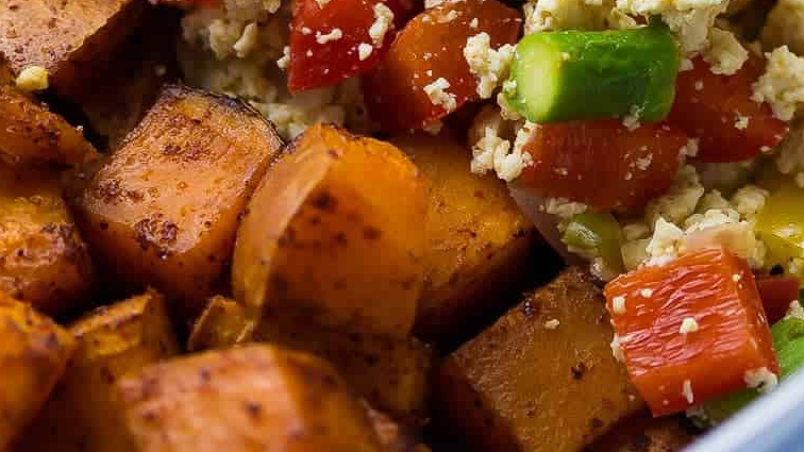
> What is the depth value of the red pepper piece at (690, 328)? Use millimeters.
252 mm
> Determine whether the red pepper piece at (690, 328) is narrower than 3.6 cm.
yes
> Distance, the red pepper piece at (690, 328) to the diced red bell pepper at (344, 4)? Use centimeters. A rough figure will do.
4 cm
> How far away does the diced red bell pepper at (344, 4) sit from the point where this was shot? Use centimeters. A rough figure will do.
26 cm
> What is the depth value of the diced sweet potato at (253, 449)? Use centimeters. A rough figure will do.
23 cm
